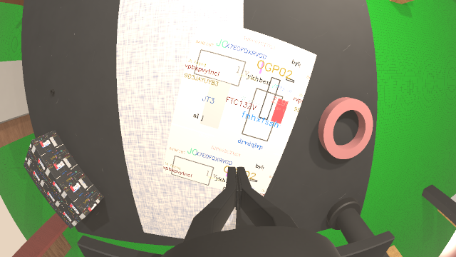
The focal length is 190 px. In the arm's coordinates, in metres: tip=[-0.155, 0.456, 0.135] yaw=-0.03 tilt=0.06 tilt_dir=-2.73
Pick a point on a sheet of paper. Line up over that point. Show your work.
Sheet of paper: pixel (235, 105)
Where the gripper would land: (235, 117)
Error right in the image ≈ -0.001 m
Error up in the image ≈ 0.021 m
Image right, in the arm's axes = (cos(yaw), sin(yaw)) = (cos(-0.03), sin(-0.03)) = (1.000, -0.030)
Image up, in the arm's axes = (-sin(yaw), cos(yaw)) = (0.030, 1.000)
Move = error right × image right + error up × image up = -0.001 × (1.000, -0.030) + 0.021 × (0.030, 1.000) = (0.000, 0.021) m
New position = tip + move = (-0.155, 0.456) + (0.000, 0.021) = (-0.155, 0.477) m
Length of the move = √(0.000² + 0.021²) = 0.021 m
Lined up to begin with (within 0.02 m)? 0.021 ≥ 0.02, so no
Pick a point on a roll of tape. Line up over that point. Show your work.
Roll of tape: pixel (330, 121)
Where the gripper would land: (235, 117)
Error right in the image ≈ 0.165 m
Error up in the image ≈ 0.006 m (measured in the arm's xy plane; from this camera angle, the point appears below the landing spot)
Image right, in the arm's axes = (cos(yaw), sin(yaw)) = (cos(-0.03), sin(-0.03)) = (1.000, -0.030)
Image up, in the arm's axes = (-sin(yaw), cos(yaw)) = (0.030, 1.000)
Move = error right × image right + error up × image up = 0.165 × (1.000, -0.030) + 0.006 × (0.030, 1.000) = (0.165, 0.001) m
New position = tip + move = (-0.155, 0.456) + (0.165, 0.001) = (0.010, 0.457) m
Length of the move = √(0.165² + 0.001²) = 0.165 m
Lined up to begin with (within 0.02 m)? 0.165 ≥ 0.02, so no
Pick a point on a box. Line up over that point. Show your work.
Box: pixel (60, 178)
Where the gripper would land: (235, 117)
Error right in the image ≈ -0.381 m
Error up in the image ≈ -0.132 m
Image right, in the arm's axes = (cos(yaw), sin(yaw)) = (cos(-0.03), sin(-0.03)) = (1.000, -0.030)
Image up, in the arm's axes = (-sin(yaw), cos(yaw)) = (0.030, 1.000)
Move = error right × image right + error up × image up = -0.381 × (1.000, -0.030) + (-0.132) × (0.030, 1.000) = (-0.385, -0.121) m
New position = tip + move = (-0.155, 0.456) + (-0.385, -0.121) = (-0.540, 0.335) m
Length of the move = √((-0.385)² + (-0.121)²) = 0.404 m
Lined up to begin with (within 0.02 m)? 0.404 ≥ 0.02, so no
